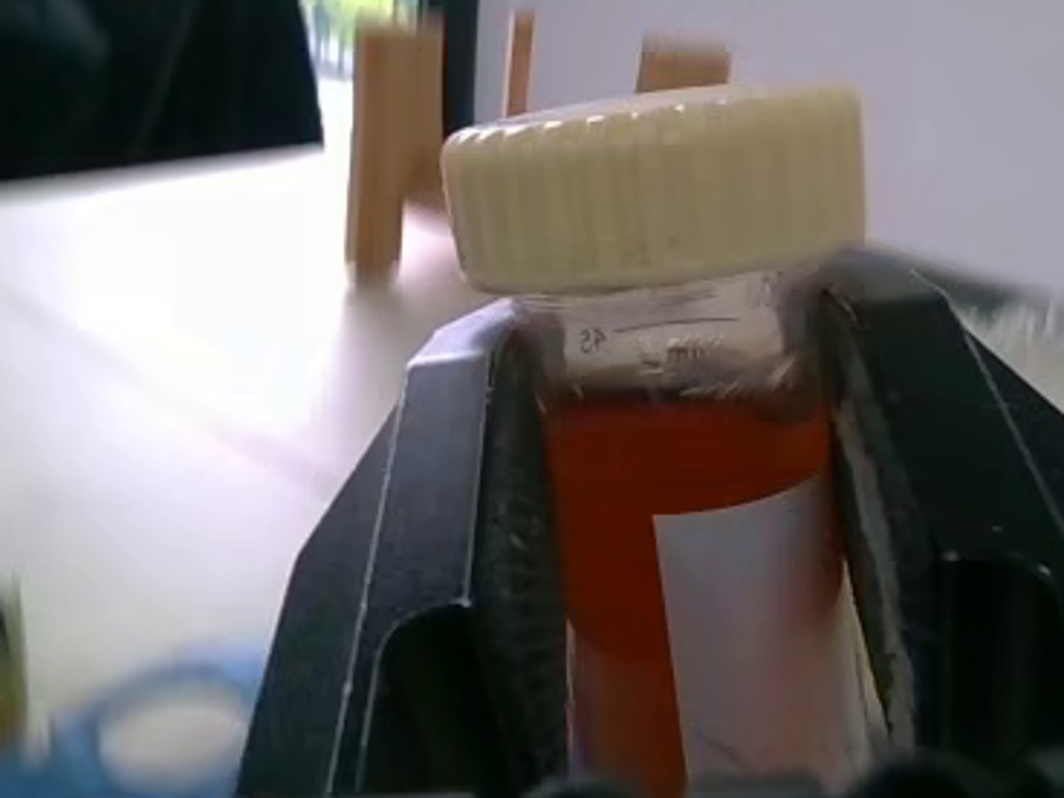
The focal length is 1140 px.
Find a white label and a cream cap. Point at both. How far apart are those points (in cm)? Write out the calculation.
White label: pixel (776, 701), depth ≈ 9.2 cm
Cream cap: pixel (730, 180), depth ≈ 8.0 cm
Offset in the image plane ≈ 4.2 cm
Depth offset = 9.2 - 8.0 = 1.2 cm
Distance = √(offset in the image plane² + depth offset²) = √(4.2² + 1.2²) = 4.4 cm
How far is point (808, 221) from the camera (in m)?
0.082
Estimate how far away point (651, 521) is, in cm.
8.9
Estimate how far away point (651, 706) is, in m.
0.093
